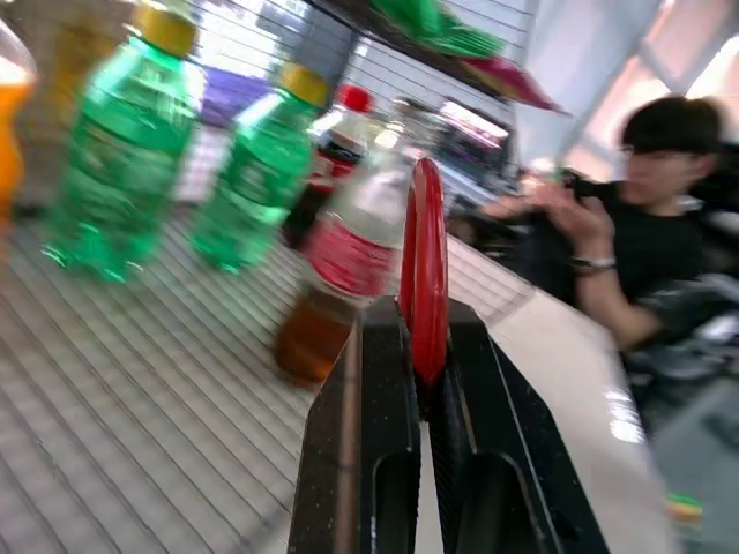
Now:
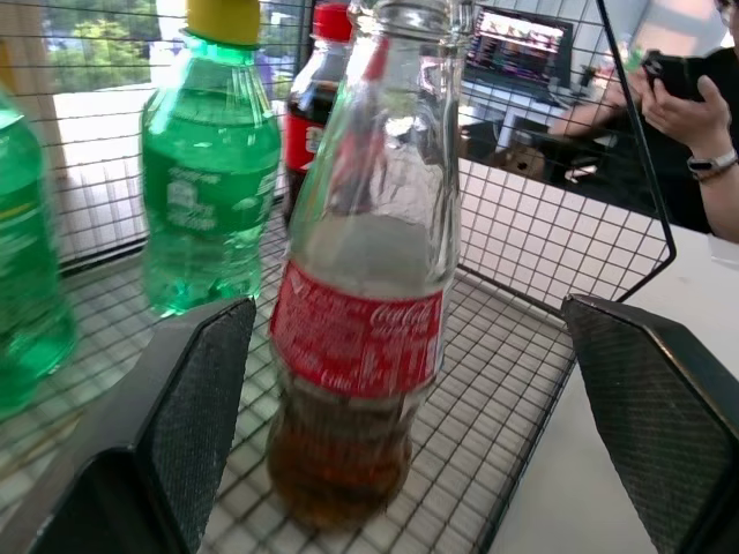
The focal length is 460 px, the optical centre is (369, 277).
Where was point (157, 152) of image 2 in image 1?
[247, 149]
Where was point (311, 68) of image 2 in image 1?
[330, 120]
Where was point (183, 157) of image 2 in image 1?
[259, 155]
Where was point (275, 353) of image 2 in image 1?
[305, 269]
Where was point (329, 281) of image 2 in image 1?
[351, 231]
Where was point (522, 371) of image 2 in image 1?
hidden
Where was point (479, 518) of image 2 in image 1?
hidden
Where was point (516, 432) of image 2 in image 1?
hidden
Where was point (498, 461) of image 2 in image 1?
hidden
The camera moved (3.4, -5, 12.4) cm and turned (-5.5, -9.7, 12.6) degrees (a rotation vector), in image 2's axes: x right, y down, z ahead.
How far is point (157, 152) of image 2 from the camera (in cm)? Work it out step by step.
Match in image 1: (247, 149)
Lens distortion: small
With the camera's turn undone = (247, 149) rotated by (5.5, 9.7, -12.6) degrees = (295, 127)
Shift in x = 295 - 157 = 138 px
Pixels from centre = 295 - 369 = -74 px
Depth = (focal length × move right - pixels from centre × move ahead) / shift = (460 × 3.4 - (-74) × 12.4) / 138 = (1564 - (-917.6)) / 138 = 2481.6 / 138 = 18.0 cm
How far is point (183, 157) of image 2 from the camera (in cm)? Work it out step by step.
Match in image 1: (259, 155)
Lens distortion: small
With the camera's turn undone = (259, 155) rotated by (5.5, 9.7, -12.6) degrees = (308, 130)
Shift in x = 308 - 183 = 125 px
Pixels from centre = 308 - 369 = -61 px
Depth = (focal length × move right - pixels from centre × move ahead) / shift = (460 × 3.4 - (-61) × 12.4) / 125 = (1564 - (-756.4)) / 125 = 2320.4 / 125 = 18.6 cm
